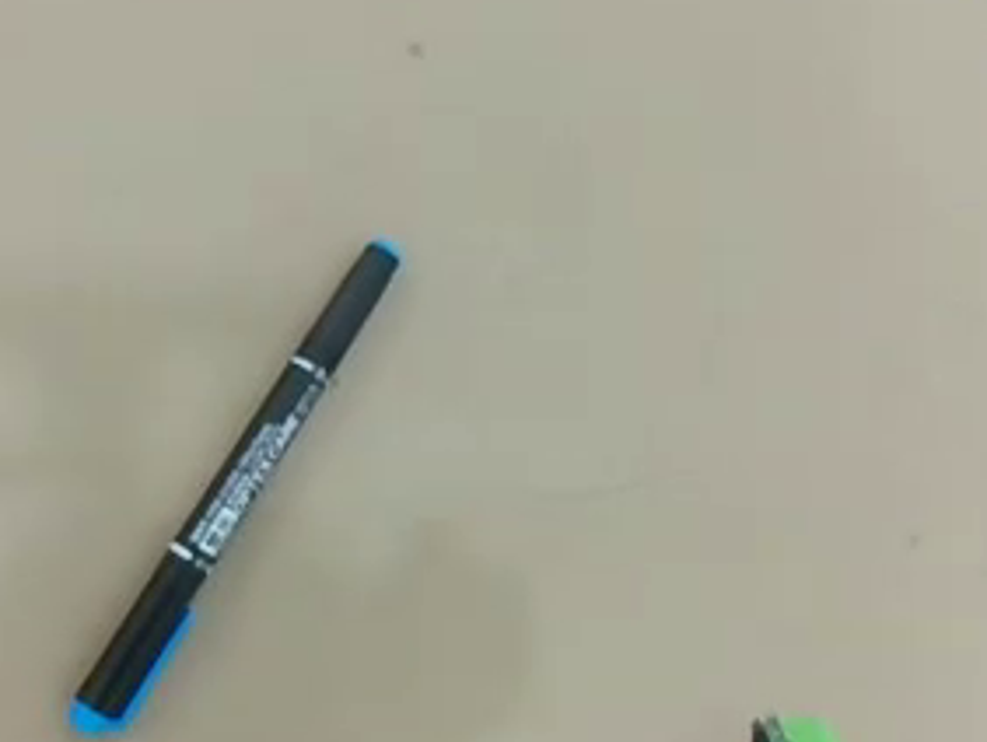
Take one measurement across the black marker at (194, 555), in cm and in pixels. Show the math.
Physical span ≈ 13.1 cm
Opposite edges: (89, 732), (383, 242)
Span in pixels = √((383 − 89)² + (732 − 242)²) = 571 px
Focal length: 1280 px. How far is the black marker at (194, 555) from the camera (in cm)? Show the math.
Distance from the camera = focal length × physical span ÷ span in pixels = 1280 × 13.1 ÷ 571 = 29.4 cm
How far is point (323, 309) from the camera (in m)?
0.29
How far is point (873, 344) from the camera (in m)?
0.30
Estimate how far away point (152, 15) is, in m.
0.29
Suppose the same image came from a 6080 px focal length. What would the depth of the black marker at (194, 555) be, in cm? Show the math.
Distance from the camera = focal length × physical span ÷ span in pixels = 6080 × 13.1 ÷ 571 = 139.5 cm
